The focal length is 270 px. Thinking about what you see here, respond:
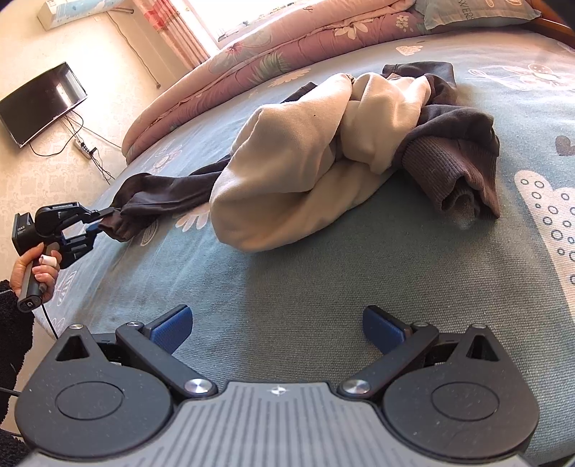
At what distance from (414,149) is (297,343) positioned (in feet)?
0.454

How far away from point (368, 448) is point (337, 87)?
206 mm

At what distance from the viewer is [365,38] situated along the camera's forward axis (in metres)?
0.631

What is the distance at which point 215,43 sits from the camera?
1955mm

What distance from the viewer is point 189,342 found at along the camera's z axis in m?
0.196

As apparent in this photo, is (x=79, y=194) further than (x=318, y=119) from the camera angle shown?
Yes

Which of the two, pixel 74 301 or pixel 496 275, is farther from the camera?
pixel 74 301

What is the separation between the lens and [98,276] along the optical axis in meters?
0.394

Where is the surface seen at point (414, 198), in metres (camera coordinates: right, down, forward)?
(0.101, -0.036, 0.180)

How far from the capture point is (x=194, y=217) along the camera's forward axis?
1.096 feet

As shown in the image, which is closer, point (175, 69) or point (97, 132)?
point (97, 132)

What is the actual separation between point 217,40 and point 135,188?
2501 mm

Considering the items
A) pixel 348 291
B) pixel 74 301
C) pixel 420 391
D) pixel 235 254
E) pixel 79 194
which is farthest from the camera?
pixel 79 194

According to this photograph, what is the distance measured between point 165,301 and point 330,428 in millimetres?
238

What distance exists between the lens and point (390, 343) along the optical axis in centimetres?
9.7

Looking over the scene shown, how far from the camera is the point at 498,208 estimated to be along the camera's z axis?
127 millimetres

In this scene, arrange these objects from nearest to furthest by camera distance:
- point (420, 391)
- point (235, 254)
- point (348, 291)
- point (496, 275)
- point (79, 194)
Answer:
point (420, 391) → point (496, 275) → point (348, 291) → point (235, 254) → point (79, 194)

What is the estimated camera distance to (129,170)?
1.036m

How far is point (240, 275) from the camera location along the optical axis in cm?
21.7

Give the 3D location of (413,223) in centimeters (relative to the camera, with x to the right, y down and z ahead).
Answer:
(9.2, -1.6, 16.7)

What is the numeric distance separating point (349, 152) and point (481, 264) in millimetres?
122

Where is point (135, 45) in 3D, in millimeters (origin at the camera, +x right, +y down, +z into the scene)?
(-1437, -2007, 1799)

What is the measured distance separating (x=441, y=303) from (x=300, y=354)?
86 millimetres
